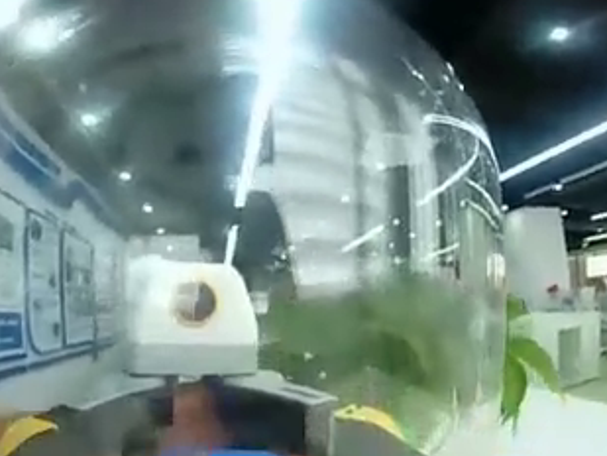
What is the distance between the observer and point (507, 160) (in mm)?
4210

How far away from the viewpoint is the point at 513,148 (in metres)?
3.95

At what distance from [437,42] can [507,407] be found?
288.9 centimetres

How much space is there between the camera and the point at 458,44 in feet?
8.78

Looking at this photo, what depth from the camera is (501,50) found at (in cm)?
265.0

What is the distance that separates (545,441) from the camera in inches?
24.01

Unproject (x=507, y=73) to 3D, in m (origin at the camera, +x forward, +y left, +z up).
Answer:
(2.889, -1.655, 1.267)

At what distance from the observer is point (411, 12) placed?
8.006 feet

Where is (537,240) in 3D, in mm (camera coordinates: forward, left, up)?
(5490, -3476, -41)

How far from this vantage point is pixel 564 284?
5.37 meters

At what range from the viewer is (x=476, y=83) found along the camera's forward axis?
10.147ft

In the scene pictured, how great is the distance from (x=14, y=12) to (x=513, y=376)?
2.73 metres

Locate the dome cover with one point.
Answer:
(228, 246)
